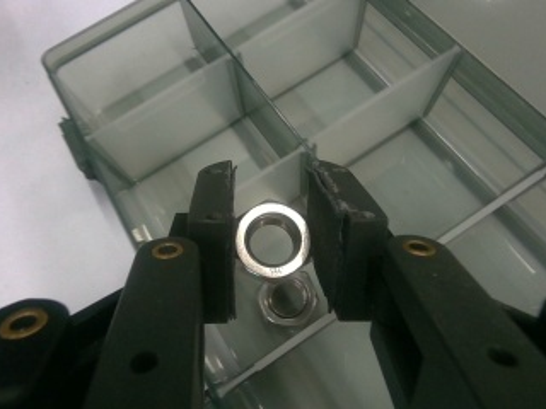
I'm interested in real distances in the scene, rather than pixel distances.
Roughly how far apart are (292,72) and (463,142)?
0.262 ft

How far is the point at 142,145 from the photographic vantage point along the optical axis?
14.7 cm

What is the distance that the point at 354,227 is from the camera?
77mm

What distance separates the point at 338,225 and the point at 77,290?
126mm

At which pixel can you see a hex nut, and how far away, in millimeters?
(287, 302), 146 millimeters

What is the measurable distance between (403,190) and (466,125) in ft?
0.135

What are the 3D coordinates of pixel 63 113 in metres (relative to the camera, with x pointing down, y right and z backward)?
(-0.048, -0.109, -0.185)

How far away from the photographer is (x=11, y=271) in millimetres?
157

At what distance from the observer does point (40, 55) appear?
0.656 ft

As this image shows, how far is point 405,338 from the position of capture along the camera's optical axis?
0.070 meters

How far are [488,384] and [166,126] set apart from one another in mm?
132

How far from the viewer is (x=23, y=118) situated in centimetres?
18.6

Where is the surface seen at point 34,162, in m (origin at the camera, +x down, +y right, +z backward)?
(-0.021, -0.119, -0.176)

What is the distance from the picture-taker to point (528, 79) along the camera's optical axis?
173mm

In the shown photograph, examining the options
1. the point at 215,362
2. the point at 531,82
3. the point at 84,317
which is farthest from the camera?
the point at 531,82

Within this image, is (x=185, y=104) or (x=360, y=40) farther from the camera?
(x=360, y=40)

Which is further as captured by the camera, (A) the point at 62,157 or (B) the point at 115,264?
(A) the point at 62,157

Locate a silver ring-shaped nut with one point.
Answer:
[273, 239]

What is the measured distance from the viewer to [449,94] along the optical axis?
0.170 metres
